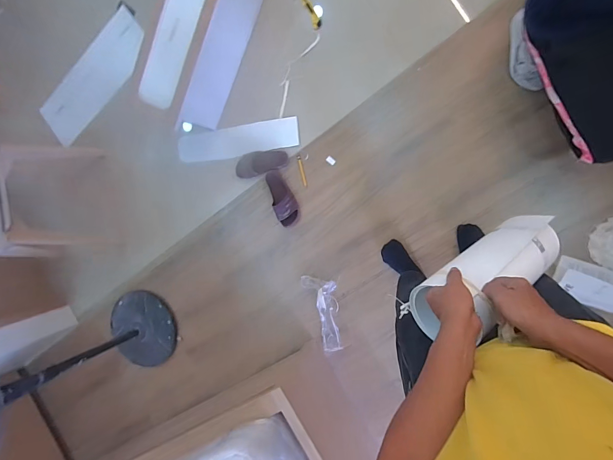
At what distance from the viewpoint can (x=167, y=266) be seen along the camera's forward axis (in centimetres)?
157.3

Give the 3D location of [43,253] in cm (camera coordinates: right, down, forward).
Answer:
(-130.9, 11.7, 174.2)

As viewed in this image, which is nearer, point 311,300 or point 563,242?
point 563,242

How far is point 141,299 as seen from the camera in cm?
160.4

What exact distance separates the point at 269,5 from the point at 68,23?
4.756 ft

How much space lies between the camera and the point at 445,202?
46.29 inches

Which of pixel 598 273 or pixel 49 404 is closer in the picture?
pixel 598 273

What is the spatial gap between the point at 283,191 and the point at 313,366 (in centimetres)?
72.4

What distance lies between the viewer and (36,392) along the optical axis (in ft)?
5.857

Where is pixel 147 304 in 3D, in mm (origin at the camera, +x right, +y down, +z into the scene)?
(-746, 354, 1617)

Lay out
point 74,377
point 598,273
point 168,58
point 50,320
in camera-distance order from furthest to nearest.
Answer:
1. point 74,377
2. point 50,320
3. point 168,58
4. point 598,273

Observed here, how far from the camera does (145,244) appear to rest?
5.340 ft

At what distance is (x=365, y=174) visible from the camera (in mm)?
1273

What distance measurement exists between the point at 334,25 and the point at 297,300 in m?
1.103

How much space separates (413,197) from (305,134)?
49.8cm

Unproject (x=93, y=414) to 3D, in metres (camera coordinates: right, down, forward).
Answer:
(-1.087, 0.944, 1.782)

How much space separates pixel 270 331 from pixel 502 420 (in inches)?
50.82

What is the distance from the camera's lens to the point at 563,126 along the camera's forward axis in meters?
0.863

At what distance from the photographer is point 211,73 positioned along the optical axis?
1.253m

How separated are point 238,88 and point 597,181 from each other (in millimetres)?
1363

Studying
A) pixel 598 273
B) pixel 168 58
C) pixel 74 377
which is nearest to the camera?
pixel 598 273

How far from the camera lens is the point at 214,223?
147.9cm

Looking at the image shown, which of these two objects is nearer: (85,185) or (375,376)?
(375,376)
